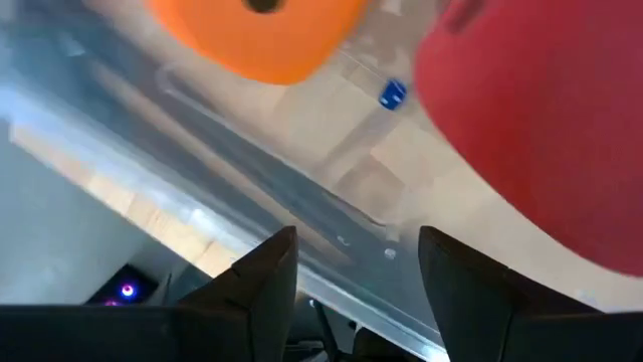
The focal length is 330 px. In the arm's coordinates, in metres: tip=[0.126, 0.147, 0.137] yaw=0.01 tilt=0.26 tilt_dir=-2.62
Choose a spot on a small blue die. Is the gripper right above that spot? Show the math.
Small blue die: at (394, 94)
Spot straight below the gripper: (383, 122)
Gap right in the image ≈ 0.006 m
Gap up in the image ≈ 0.022 m
Image right, in the arm's axes = (cos(yaw), sin(yaw)) = (cos(0.01), sin(0.01)) = (1.000, 0.010)
Image up, in the arm's axes = (-sin(yaw), cos(yaw)) = (-0.010, 1.000)
Move = gap right * image right + gap up * image up = 0.006 * (1.000, 0.010) + 0.022 * (-0.010, 1.000) = (0.006, 0.022) m
New position = tip + move = (0.126, 0.147) + (0.006, 0.022) = (0.132, 0.169) m
Distance to move = sqrt(0.006^2 + 0.022^2) = 0.023 m
Lined up (within 0.02 m)? 0.023 >= 0.02, so no
